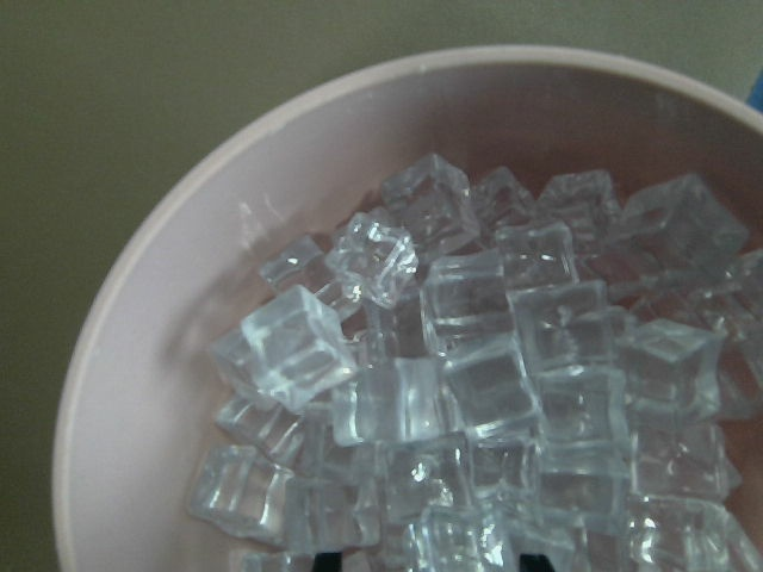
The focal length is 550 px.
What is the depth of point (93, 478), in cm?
13.1
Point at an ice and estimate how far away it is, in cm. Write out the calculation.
Pixel: (240, 491)
Edges: (233, 535), (253, 447)
Size in pixels = sqrt((253 - 233)^2 + (535 - 447)^2) = 90 px
True size ≈ 2.8 cm
Depth = focal length * true size / size in pixels = 550 * 2.8 / 90 = 17.1 cm
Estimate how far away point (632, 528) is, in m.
0.156
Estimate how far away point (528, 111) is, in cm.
13.3
